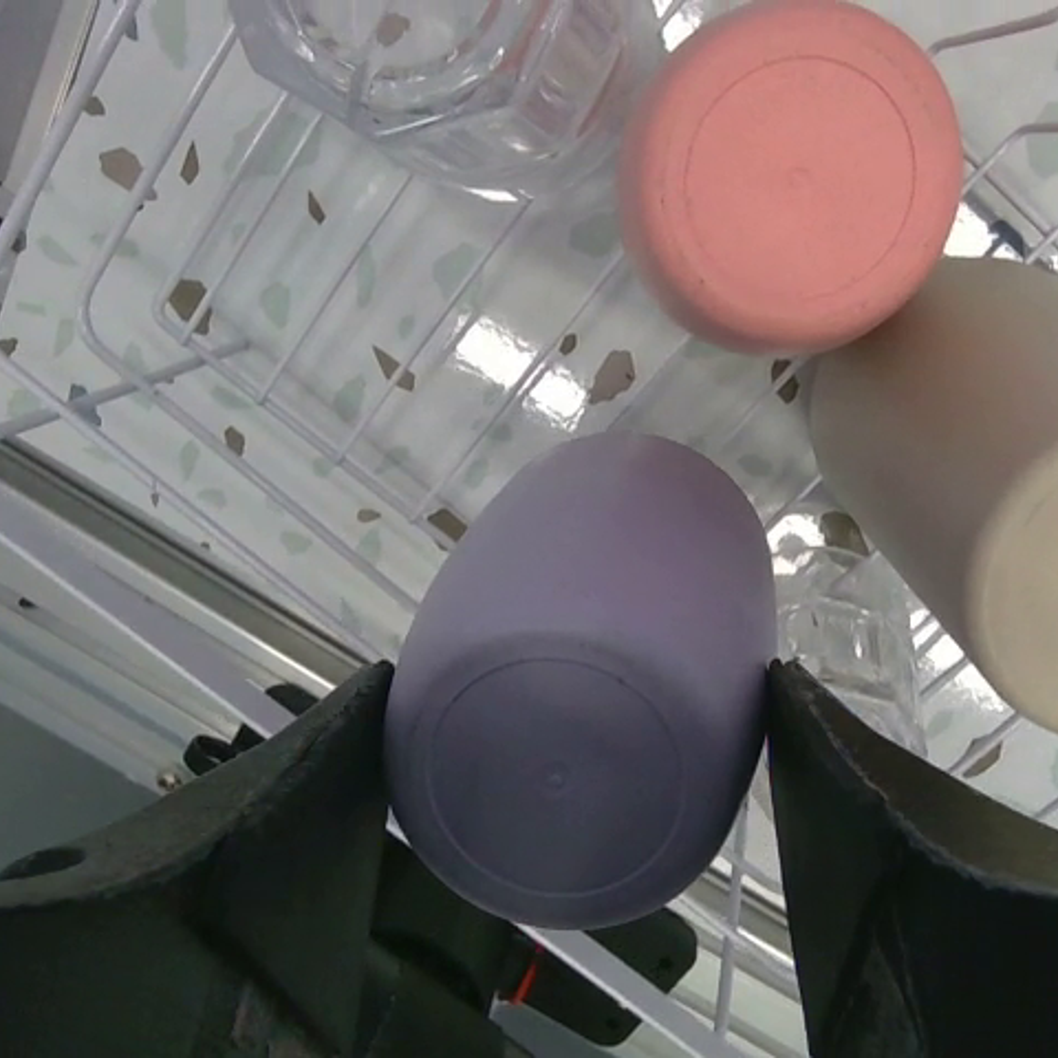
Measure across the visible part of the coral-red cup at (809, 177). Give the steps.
True size: about 5.6 cm
Edges: (620, 177), (962, 177)
Size in pixels = 962 - 620 = 342 px
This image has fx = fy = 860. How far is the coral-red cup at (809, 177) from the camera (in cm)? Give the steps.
Depth = focal length * true size / size in pixels = 860 * 5.6 / 342 = 14.1 cm
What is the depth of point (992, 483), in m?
0.133
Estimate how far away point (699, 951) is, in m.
0.349
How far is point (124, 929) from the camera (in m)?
0.066
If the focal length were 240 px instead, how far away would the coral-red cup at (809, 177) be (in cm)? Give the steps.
Depth = focal length * true size / size in pixels = 240 * 5.6 / 342 = 3.9 cm
